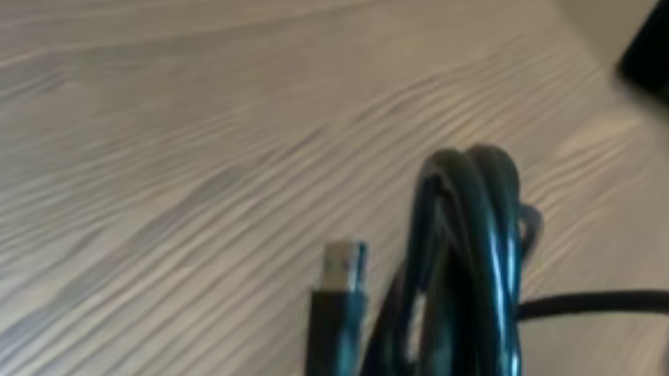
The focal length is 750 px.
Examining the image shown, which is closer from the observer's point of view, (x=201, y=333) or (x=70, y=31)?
(x=201, y=333)

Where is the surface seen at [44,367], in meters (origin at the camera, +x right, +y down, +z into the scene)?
(-0.126, 0.080, 0.344)

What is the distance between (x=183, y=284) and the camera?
1.328 ft

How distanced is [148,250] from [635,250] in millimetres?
490

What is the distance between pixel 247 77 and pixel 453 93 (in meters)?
0.213

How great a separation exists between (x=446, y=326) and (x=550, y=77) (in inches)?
28.94

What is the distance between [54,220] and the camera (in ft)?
1.263

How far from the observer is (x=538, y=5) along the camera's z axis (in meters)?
0.868

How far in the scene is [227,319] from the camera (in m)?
0.407

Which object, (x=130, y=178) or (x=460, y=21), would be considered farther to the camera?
(x=460, y=21)

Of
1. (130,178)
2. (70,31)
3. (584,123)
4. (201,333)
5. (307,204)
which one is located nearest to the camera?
(201,333)

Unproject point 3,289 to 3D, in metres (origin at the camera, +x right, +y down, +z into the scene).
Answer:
(-0.146, 0.046, 0.353)

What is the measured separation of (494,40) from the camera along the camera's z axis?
0.754m

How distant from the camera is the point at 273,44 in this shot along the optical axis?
1.816 ft

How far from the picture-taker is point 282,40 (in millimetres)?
560

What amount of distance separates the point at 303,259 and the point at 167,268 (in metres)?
0.088

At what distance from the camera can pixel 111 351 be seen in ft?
1.194

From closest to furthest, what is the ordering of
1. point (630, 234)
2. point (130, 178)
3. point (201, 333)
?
point (201, 333) → point (130, 178) → point (630, 234)

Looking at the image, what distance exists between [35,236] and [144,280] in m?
0.054

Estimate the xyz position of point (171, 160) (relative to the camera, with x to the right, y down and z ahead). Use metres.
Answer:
(-0.091, -0.015, 0.447)

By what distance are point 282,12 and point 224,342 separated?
0.909ft

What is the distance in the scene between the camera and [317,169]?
1.670 feet

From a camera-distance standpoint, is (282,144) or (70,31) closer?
(70,31)
